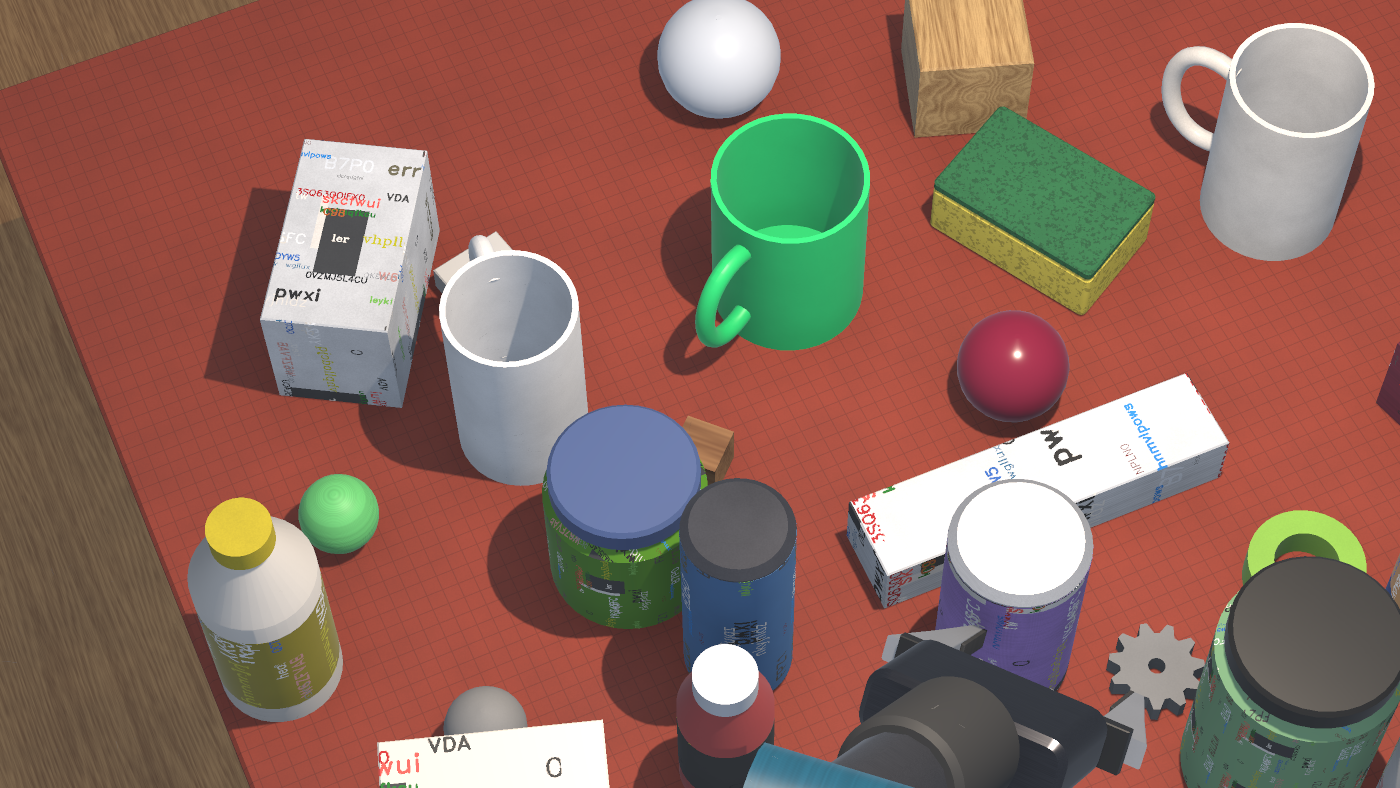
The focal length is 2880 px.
- Estimate the camera's range to the can located at (x=1018, y=576).
- ~1.29 metres.
- From where this photo was taken, how far away is the surface at (x=132, y=593)?
- ~2.21 metres.
- From the camera's point of view, is the ball located at (x=719, y=57) more than 2.6 metres away? Yes or no?
- No.
- What distance is there between the surface at (x=671, y=393) and the box located at (x=351, y=273)?
- ~0.18 metres.
